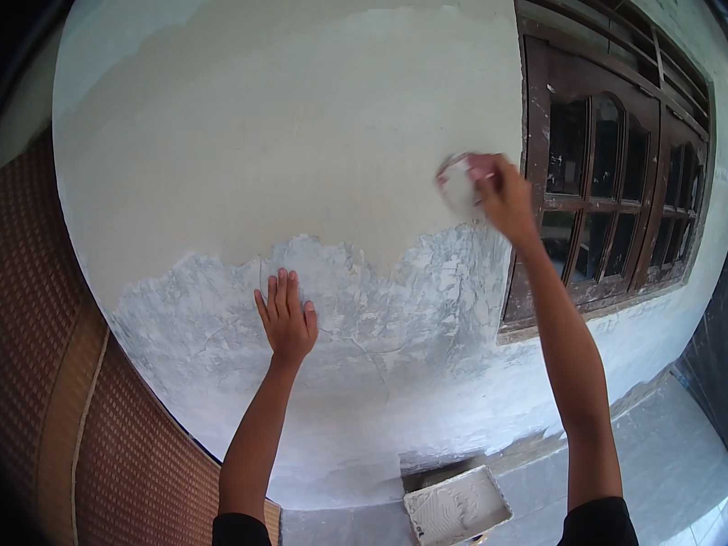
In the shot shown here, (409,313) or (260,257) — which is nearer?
(260,257)

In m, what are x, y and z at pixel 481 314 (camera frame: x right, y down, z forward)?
(0.230, 0.081, 0.512)

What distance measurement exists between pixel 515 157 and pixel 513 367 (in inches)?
19.97

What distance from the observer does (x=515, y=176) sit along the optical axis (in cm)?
32.1

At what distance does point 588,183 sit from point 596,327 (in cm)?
43.6

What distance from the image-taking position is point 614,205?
1.467ft

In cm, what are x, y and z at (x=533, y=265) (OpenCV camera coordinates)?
(21.3, -1.0, 30.7)

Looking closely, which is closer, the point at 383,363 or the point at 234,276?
the point at 234,276

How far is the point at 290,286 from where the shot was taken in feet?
1.433

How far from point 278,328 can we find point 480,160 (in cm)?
41.3

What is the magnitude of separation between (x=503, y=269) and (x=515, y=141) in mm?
231

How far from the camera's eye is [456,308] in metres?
0.500

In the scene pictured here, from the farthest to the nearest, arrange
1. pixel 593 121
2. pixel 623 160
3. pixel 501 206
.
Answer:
pixel 623 160, pixel 593 121, pixel 501 206

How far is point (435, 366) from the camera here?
22.42 inches

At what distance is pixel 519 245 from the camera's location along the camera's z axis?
1.041 feet

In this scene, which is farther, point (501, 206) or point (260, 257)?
point (260, 257)

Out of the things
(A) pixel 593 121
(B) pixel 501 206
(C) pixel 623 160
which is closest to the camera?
(B) pixel 501 206

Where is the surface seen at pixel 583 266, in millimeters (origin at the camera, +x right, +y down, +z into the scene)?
(2629, -96, 2599)

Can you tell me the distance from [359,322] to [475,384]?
1.194 feet

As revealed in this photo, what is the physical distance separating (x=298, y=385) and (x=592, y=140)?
827 mm

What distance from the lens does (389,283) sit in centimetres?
46.4

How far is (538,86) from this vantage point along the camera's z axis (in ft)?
1.105

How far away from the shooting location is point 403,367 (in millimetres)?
563
